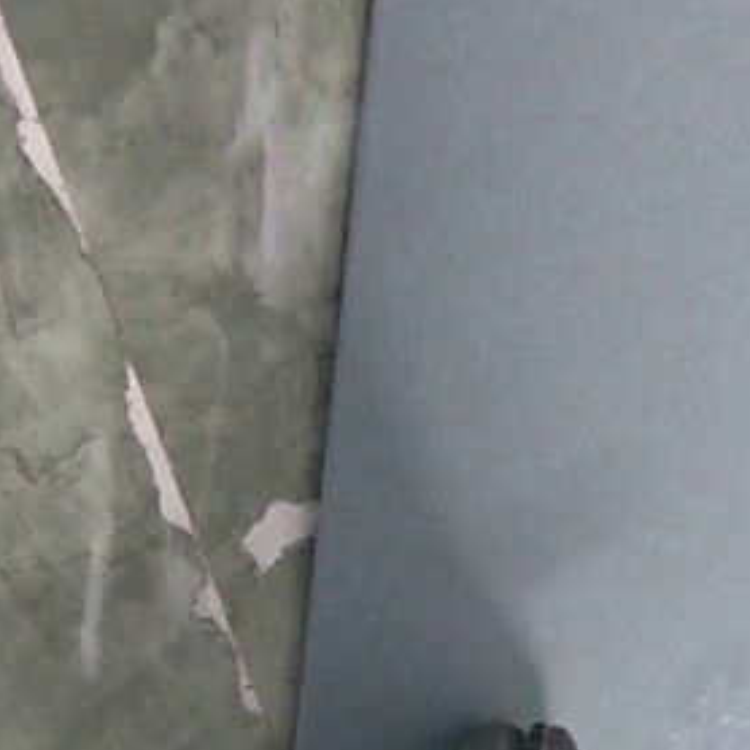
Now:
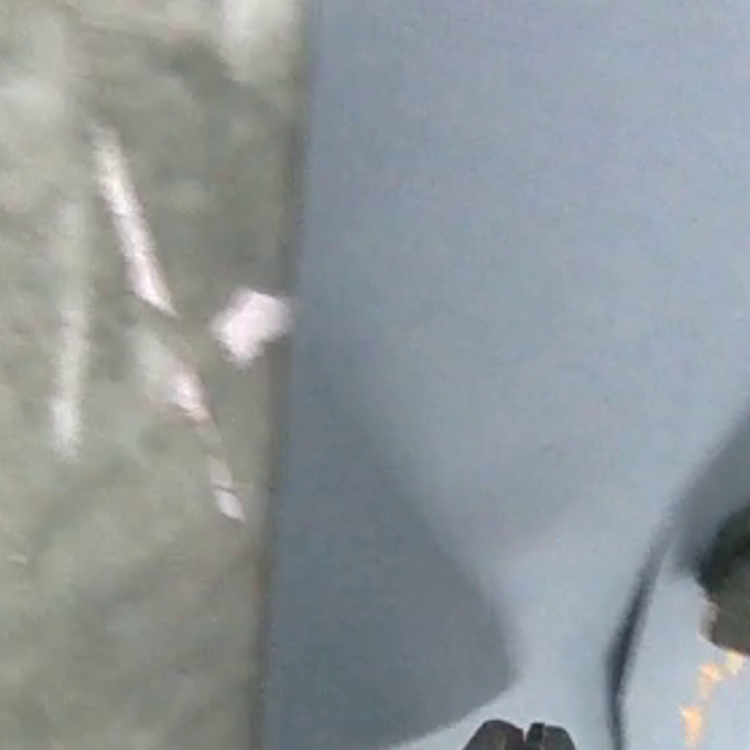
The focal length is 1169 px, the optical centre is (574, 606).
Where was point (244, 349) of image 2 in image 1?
[268, 556]
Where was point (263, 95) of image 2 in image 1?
[290, 316]
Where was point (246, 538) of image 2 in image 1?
[268, 728]
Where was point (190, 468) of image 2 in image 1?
[211, 671]
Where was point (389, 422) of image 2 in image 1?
[413, 606]
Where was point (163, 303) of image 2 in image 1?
[187, 523]
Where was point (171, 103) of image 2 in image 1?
[198, 335]
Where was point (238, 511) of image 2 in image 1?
[259, 704]
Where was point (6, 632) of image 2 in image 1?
out of view
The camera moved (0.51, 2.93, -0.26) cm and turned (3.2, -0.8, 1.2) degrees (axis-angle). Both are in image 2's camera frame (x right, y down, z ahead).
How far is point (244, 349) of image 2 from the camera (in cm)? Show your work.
Match in image 1: (268, 556)
Lens distortion: small
Corrected for the turn = (268, 556) rotated by (-3.2, 0.8, -1.2) degrees = (285, 628)
Parallax in y = 628 - 349 = 279 px
Pixels from centre = 628 - 606 = 22 px
Depth = (focal length · move down - pixels from centre · move ahead) / parallax = (1169 · 2.93 - 22 · (-0.26)) / 279 = (3425.17 - (-5.72)) / 279 = 3430.89 / 279 = 12.3 cm
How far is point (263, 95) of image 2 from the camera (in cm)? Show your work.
Match in image 1: (290, 316)
Lens distortion: small
Corrected for the turn = (290, 316) rotated by (-3.2, 0.8, -1.2) degrees = (305, 391)
Parallax in y = 391 - 95 = 296 px
Pixels from centre = 391 - 606 = -215 px
Depth = (focal length · move down - pixels from centre · move ahead) / parallax = (1169 · 2.93 - (-215) · (-0.26)) / 296 = (3425.17 - 55.9) / 296 = 3369.27 / 296 = 11.4 cm
